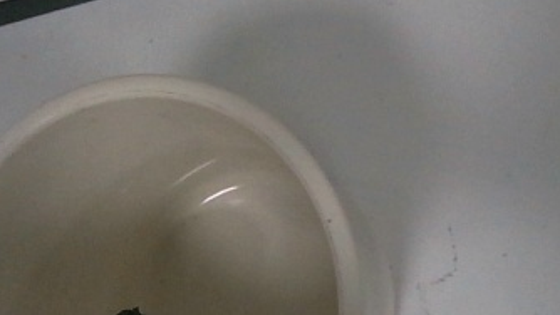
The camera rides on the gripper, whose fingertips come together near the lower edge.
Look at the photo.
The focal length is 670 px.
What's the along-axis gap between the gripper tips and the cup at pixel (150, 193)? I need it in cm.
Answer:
Approximately 10.4 centimetres
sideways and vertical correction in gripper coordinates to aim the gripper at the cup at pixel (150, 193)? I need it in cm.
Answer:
Left by 6.7 centimetres, then down by 4.5 centimetres
